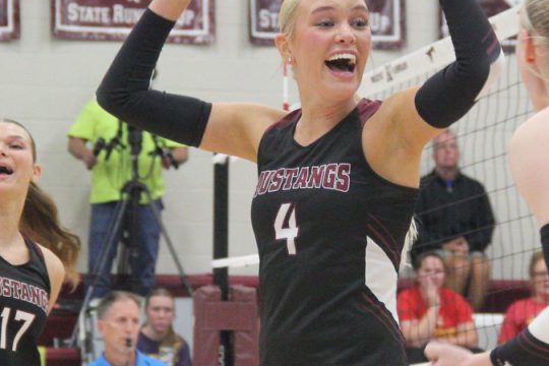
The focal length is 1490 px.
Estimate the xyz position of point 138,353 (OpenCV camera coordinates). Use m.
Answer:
(-0.74, 0.93, 8.22)

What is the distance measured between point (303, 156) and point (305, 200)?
0.53ft

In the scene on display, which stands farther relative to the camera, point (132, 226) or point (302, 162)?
point (132, 226)

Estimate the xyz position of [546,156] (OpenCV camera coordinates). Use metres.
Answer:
(0.57, -0.06, 3.11)

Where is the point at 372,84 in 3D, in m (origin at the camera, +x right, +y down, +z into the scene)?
(0.49, -0.49, 7.40)

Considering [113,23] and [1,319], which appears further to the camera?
[113,23]

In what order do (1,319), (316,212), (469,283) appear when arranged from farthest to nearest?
(469,283)
(1,319)
(316,212)

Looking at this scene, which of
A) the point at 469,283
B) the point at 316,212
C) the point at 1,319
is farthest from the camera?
the point at 469,283

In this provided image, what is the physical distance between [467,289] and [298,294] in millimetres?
8321

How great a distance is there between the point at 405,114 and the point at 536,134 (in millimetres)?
673

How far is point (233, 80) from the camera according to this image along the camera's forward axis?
1365cm

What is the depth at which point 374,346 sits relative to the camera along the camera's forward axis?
3.75 m

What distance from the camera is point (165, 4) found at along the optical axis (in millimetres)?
4354

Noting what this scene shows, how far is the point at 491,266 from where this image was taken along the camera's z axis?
512 inches

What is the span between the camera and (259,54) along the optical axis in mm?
13729

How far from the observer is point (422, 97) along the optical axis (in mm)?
3696

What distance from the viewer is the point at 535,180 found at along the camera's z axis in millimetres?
3119

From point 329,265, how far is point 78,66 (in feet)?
32.7

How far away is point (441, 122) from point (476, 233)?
9308mm

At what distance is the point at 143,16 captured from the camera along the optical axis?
177 inches

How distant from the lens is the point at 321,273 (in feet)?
12.4

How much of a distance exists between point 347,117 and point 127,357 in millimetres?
4381

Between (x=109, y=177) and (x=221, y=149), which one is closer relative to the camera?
(x=221, y=149)
